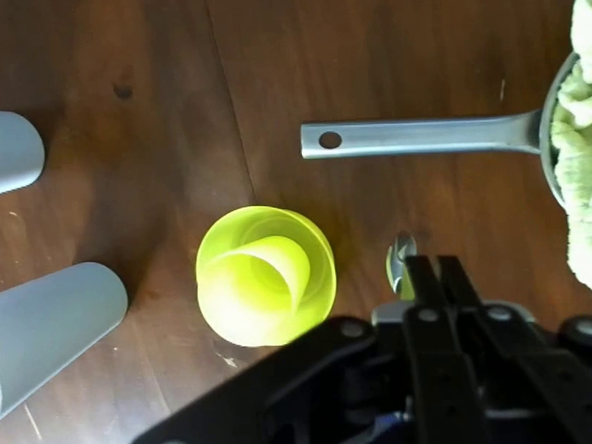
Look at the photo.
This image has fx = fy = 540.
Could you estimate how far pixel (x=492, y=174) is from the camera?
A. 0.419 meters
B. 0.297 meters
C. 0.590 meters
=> A. 0.419 meters
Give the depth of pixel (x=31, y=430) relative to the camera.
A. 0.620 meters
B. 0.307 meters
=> A. 0.620 meters
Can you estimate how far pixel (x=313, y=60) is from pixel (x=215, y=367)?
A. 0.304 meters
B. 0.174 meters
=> A. 0.304 meters
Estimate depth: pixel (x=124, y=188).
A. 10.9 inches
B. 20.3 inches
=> B. 20.3 inches
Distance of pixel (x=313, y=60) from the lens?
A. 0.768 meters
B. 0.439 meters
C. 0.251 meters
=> B. 0.439 meters
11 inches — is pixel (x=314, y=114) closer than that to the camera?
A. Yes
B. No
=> B. No
